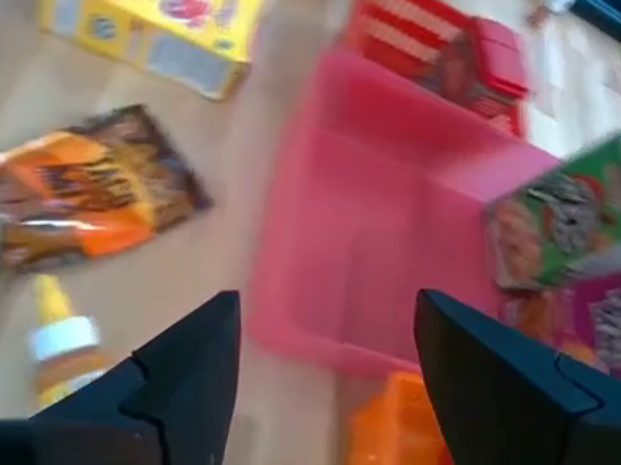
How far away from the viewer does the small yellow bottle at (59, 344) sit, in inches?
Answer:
8.6 inches
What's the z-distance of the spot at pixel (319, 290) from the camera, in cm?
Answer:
32.5 centimetres
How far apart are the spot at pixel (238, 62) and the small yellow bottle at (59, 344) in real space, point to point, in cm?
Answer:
19.0 centimetres
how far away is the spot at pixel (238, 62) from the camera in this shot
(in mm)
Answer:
312 millimetres
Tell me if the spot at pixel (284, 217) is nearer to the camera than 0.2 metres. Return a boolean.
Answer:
False
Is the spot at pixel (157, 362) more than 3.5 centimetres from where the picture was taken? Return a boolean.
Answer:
True
